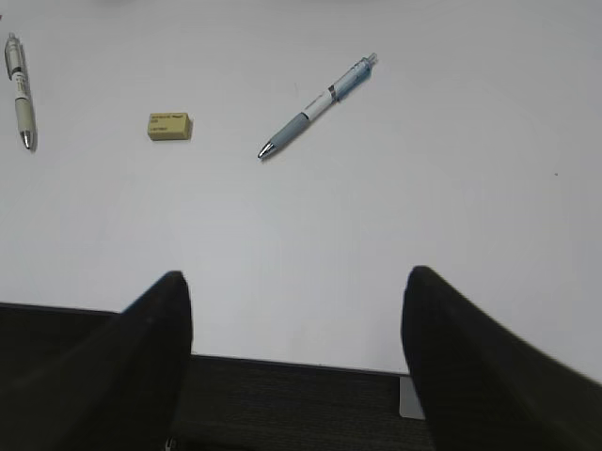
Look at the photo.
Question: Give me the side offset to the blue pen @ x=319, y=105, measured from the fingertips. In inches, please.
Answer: Taken left-right from the claw, the blue pen @ x=319, y=105 is located 0.9 in right.

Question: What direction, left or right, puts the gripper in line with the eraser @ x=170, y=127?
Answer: The eraser @ x=170, y=127 is positioned to the gripper's left.

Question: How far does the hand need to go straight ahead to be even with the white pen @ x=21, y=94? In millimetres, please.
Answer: Ignoring sideways offset, the white pen @ x=21, y=94 is ahead of the fingertips along the approach axis by 325 mm.

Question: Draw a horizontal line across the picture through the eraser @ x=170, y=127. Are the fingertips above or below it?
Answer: In the picture, the fingertips are below the eraser @ x=170, y=127.

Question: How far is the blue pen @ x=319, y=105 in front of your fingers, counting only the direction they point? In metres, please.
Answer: The gripper's remaining advance to be level with the blue pen @ x=319, y=105 is 0.290 m.

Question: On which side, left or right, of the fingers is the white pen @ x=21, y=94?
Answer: In the photo, the white pen @ x=21, y=94 is found to the left of the gripper.

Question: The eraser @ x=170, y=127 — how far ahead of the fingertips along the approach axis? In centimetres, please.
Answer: Depth-wise, along the approach, the eraser @ x=170, y=127 lies in front of the fingers by 28.1 cm.

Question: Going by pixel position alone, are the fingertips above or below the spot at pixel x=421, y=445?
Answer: The fingertips appear above the spot at pixel x=421, y=445 in the image.

